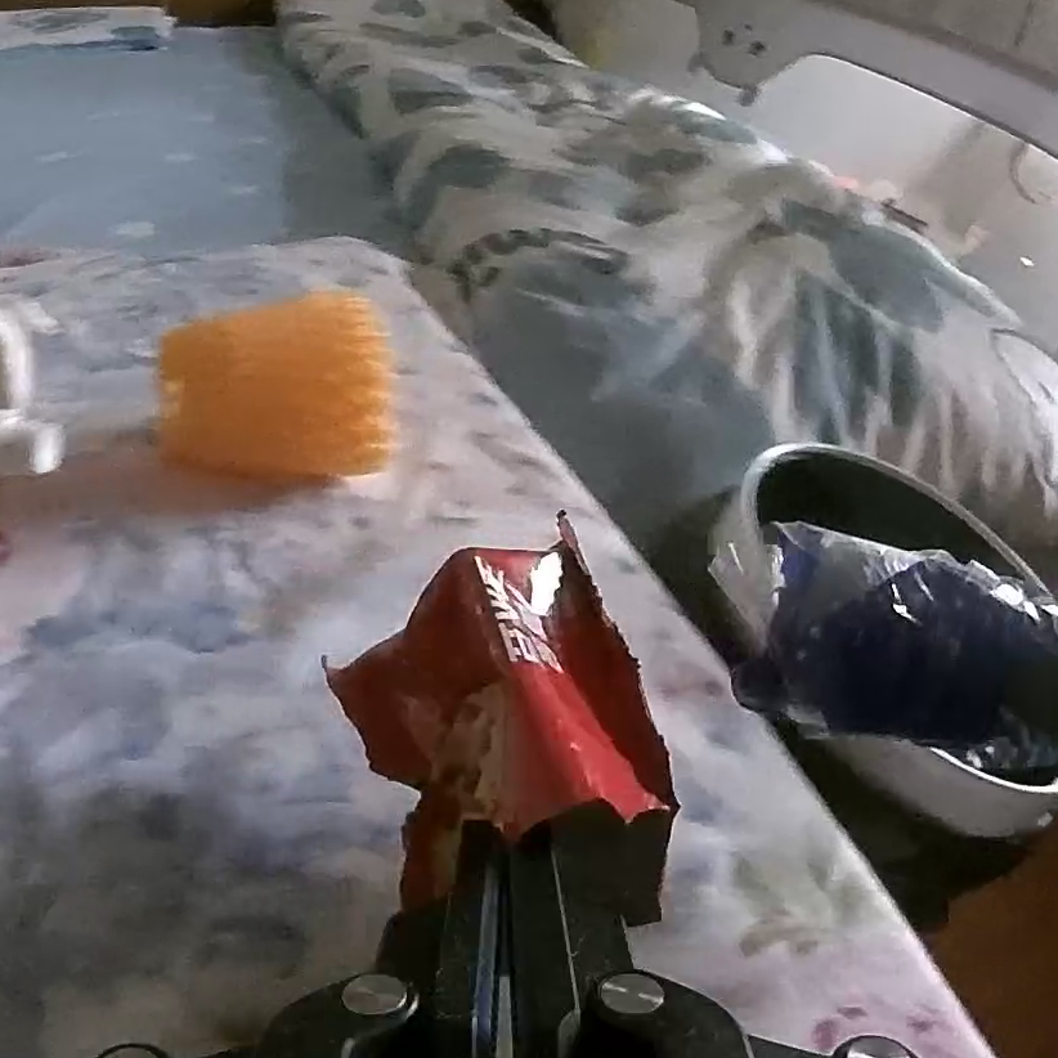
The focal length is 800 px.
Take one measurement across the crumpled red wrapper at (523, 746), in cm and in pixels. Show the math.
Real size: about 4.5 cm
Edges: (411, 784), (646, 705)
Apparent size = sqrt((646 - 411)^2 + (784 - 705)^2) = 248 px
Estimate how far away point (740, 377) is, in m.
0.399
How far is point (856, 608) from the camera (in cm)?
15.9
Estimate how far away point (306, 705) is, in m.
0.201
